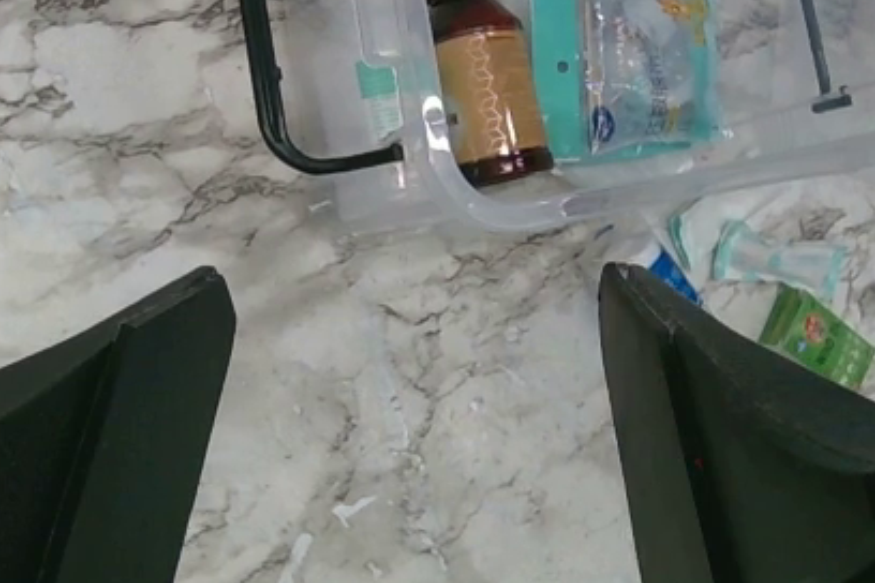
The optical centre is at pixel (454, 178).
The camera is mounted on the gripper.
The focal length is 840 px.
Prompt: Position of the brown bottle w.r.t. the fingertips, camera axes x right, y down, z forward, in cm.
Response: (1.8, -6.9, 17.9)

